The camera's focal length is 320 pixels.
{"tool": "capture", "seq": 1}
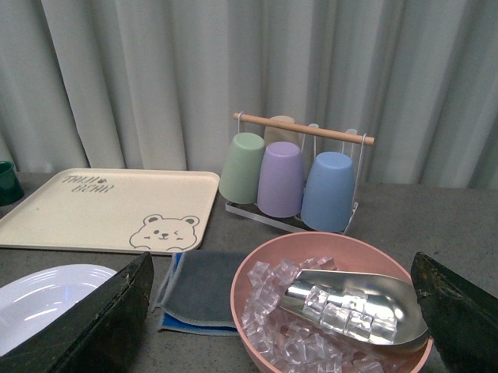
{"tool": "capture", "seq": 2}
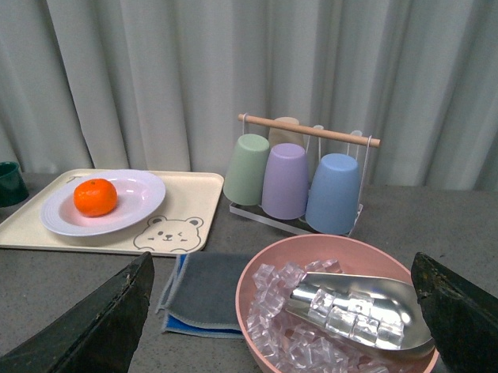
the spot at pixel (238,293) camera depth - 33 cm
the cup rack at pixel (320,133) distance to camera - 53 cm
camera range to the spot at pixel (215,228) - 58 cm
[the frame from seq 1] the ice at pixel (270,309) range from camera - 34 cm
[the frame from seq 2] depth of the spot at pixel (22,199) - 67 cm
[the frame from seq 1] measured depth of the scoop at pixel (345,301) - 32 cm
